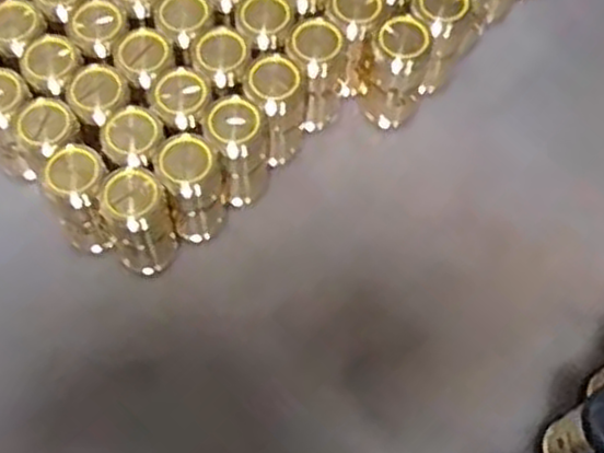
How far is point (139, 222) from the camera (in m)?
0.41
